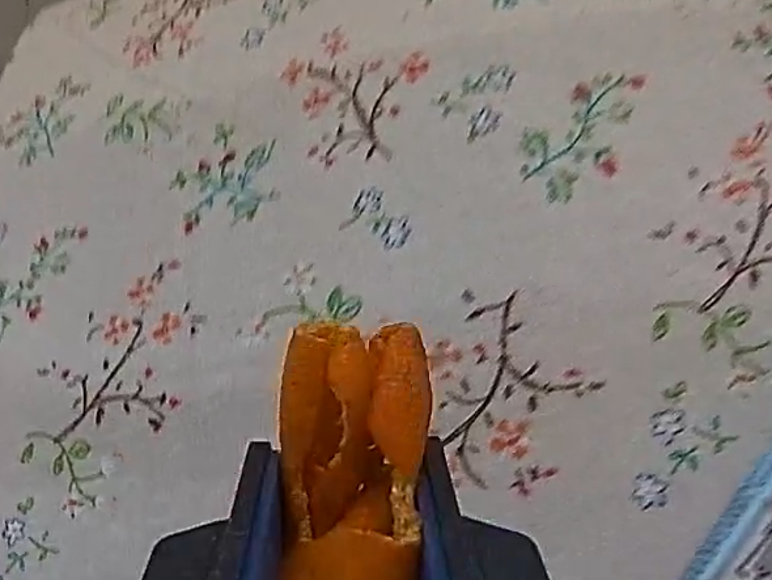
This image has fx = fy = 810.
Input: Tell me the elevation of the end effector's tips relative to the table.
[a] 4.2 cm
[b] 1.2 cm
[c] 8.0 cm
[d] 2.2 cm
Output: [c]
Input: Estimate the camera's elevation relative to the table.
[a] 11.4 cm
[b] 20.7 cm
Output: [b]
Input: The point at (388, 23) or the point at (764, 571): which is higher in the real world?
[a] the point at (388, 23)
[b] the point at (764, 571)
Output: [b]
